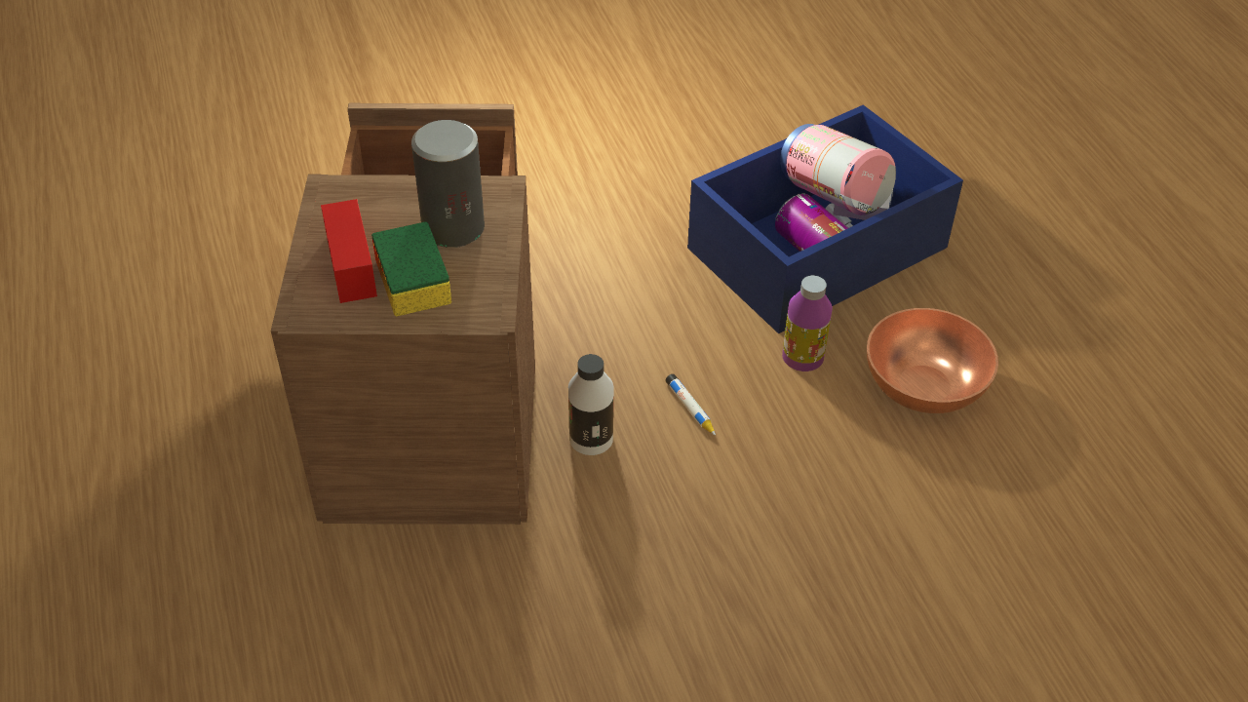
How far does the bottle near <591, 407> lie from the point of view of this shot? Tell me briefly.
=> About 1.61 meters from the camera.
Range to the marker near <689, 403>? Tell me briefly.
=> 1.71 meters.
Of the jar near <838, 168> and point <342, 355>, which lies nearer to the camera? Answer in a sentence.
=> Point <342, 355> is nearer.
Could you estimate how far point <51, 284> is from the camera? Tell me briefly.
=> Roughly 1.87 meters from the viewpoint.
So how far away from us is the block near <349, 251> in this picture? Tell me briefly.
=> Approximately 1.39 meters.
How far is point <905, 173> from where the picture was taken? Tell me briefly.
=> Depth: 1.93 meters.
